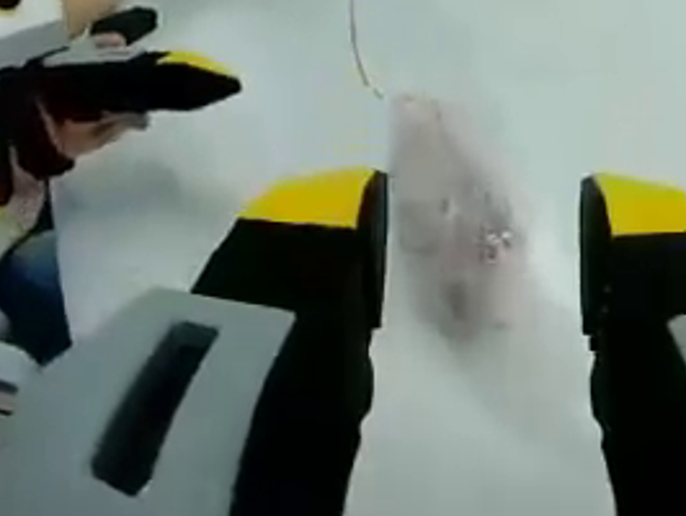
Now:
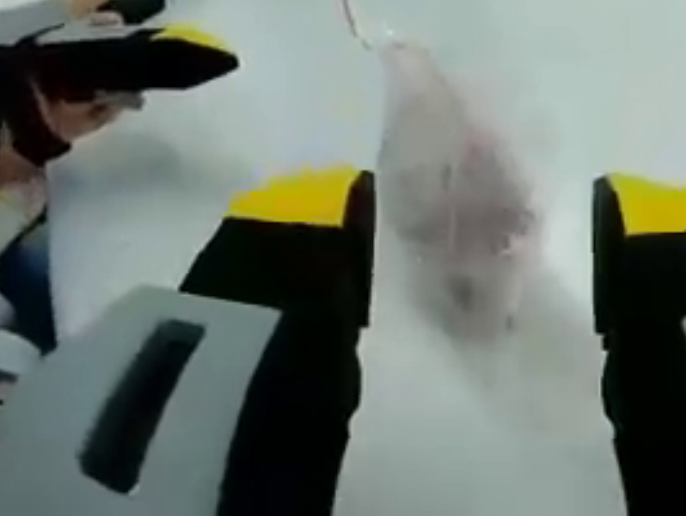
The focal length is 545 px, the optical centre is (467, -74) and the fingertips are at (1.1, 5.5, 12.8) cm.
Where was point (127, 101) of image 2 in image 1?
[132, 121]
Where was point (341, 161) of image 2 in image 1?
[353, 162]
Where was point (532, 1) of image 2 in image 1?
[517, 25]
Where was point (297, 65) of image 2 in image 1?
[293, 85]
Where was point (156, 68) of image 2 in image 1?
[160, 90]
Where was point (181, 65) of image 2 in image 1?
[185, 88]
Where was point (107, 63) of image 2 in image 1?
[112, 84]
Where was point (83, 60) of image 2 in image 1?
[89, 81]
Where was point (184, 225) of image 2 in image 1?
[183, 246]
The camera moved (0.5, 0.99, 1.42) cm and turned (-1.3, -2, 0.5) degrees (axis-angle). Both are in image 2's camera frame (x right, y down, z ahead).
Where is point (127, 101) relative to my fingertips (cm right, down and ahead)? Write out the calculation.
Match in image 1: (132, 121)
Lens distortion: too large to triangulate
Depth: about 25.5 cm
Right of the camera: about -19.4 cm
Down from the camera: about 10.0 cm
From the fingertips = (right, down, depth) - fingertips = (-19.4, 10.0, 25.5) - (1.1, 5.5, 12.8) = (-20.5, 4.5, 12.7) cm
Would closing now pinch that exact spot? no
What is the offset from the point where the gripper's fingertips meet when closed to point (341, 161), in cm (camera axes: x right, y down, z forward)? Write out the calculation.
Match in image 1: (353, 162)
Lens distortion: too large to triangulate
Depth: about 23.3 cm
Right of the camera: about -5.9 cm
Down from the camera: about 11.0 cm
From the fingertips = (right, down, depth) - fingertips = (-5.9, 11.0, 23.3) - (1.1, 5.5, 12.8) = (-7.0, 5.5, 10.5) cm
Would closing now pinch that exact spot? no
